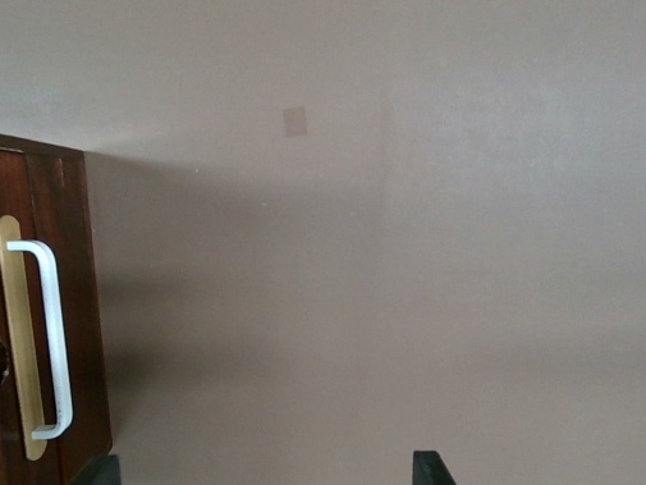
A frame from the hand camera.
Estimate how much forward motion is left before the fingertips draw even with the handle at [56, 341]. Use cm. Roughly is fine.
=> The gripper's remaining advance to be level with the handle at [56, 341] is 24 cm.
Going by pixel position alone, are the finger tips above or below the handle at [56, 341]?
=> The finger tips appear below the handle at [56, 341] in the frame.
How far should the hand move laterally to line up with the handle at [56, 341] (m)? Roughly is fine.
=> The left/right displacement of the handle at [56, 341] relative to the tool tip is 0.19 m to the left.
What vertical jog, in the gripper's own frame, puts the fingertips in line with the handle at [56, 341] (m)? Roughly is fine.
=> The TCP, moving up or down in the end effector's frame to center on the handle at [56, 341], needs to go 0.04 m down.
